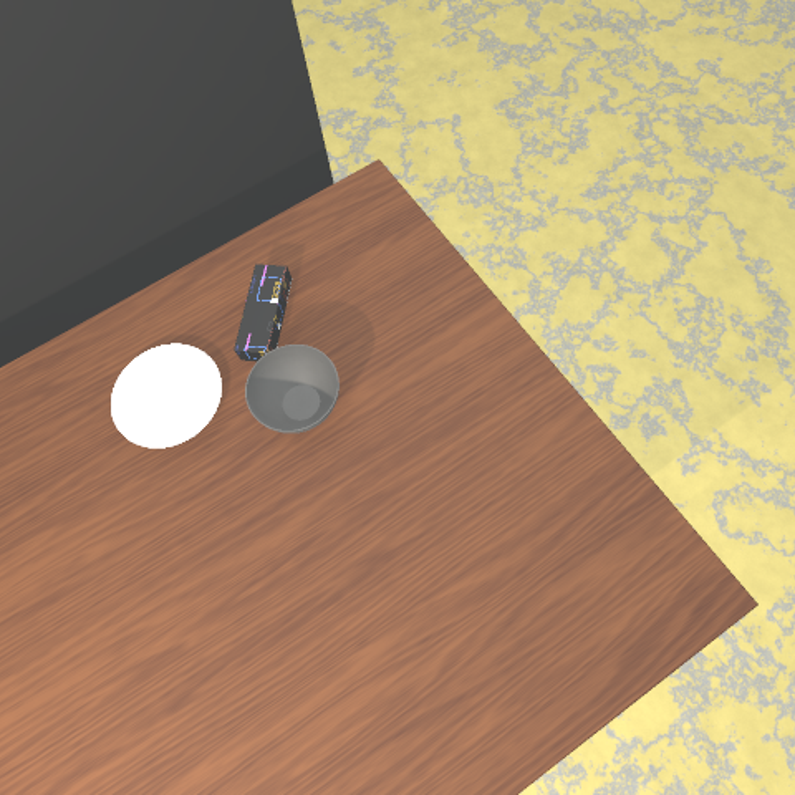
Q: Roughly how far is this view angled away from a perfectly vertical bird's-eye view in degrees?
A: 22 degrees
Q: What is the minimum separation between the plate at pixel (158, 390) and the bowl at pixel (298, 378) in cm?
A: 5.5 centimeters
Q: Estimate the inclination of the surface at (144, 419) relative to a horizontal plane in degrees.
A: 1 degree
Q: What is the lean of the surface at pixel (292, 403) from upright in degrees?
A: 89 degrees
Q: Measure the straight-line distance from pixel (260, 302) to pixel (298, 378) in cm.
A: 11.3 centimeters
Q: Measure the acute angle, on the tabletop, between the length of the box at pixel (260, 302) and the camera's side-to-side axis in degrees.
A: 83 degrees
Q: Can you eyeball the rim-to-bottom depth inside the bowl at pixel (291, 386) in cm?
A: 5.1 centimeters
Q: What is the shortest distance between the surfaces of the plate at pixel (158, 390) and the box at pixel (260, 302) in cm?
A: 3.0 centimeters
